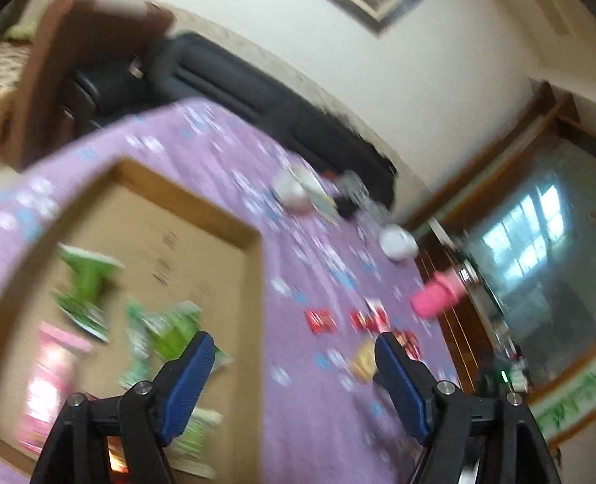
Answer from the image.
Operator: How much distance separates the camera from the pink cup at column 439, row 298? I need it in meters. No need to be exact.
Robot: 0.56 m
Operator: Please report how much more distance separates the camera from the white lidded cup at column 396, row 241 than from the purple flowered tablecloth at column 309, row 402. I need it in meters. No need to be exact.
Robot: 0.44 m
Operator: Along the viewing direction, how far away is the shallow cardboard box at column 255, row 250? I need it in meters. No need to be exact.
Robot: 0.31 m
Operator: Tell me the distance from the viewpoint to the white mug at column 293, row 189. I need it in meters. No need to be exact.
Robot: 0.44 m
